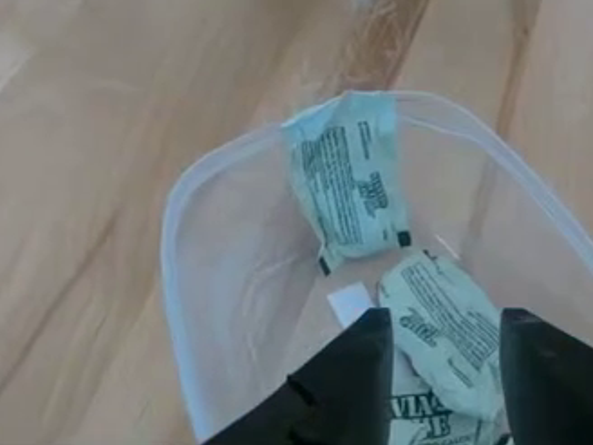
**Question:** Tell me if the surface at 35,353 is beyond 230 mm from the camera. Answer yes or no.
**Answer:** No.

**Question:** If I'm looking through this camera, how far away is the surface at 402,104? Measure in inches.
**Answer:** About 8.8 in.

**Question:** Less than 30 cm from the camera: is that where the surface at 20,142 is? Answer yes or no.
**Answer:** Yes.

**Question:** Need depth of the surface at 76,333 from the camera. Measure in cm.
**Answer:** About 18.3 cm.

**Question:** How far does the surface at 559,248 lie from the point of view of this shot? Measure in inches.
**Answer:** About 7.2 in.

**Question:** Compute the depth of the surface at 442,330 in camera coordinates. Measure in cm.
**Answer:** About 16.2 cm.

